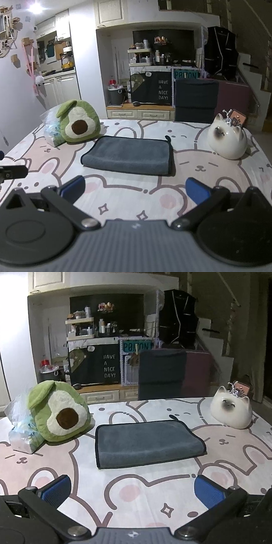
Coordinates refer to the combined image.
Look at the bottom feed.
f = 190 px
Check the photo: how much farther is the point at <132, 353> than the point at <140, 386>?
2.4 feet
Out of the point at <82, 489> and the point at <18, 385>, which is closer in?
the point at <82, 489>
Is the point at <56, 323> farther from the camera than the point at <59, 517>?
yes
Does the point at <87, 380> sit beyond the 6 feet mark from the camera?
yes
How far from the point at <82, 489> is the point at <18, 385>?
7.0 feet
Calculate the distance from the point at <140, 386> to the point at <56, 323>.
5.4 feet
